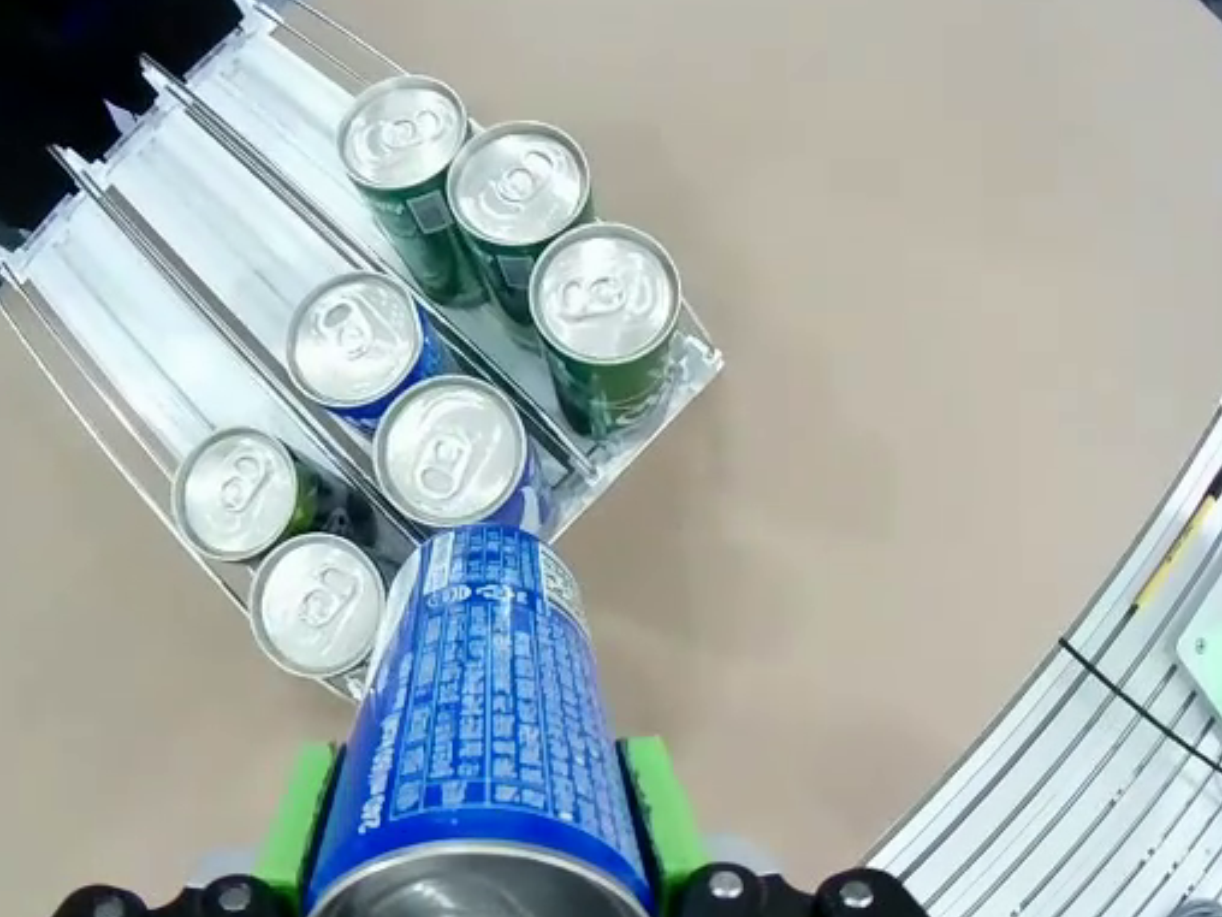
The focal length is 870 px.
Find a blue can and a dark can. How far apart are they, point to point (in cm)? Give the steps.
Blue can: pixel (366, 342), depth ≈ 29.8 cm
Dark can: pixel (520, 191), depth ≈ 29.5 cm
Gap across the image ≈ 7.7 cm
Depth gap = 29.8 - 29.5 = 0.3 cm
Straight-line distance = sqrt(gap across the image^2 + depth gap^2) = sqrt(7.7^2 + 0.3^2) = 7.7 cm
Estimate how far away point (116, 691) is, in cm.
44.7
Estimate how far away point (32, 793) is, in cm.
44.8
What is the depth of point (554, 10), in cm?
46.2
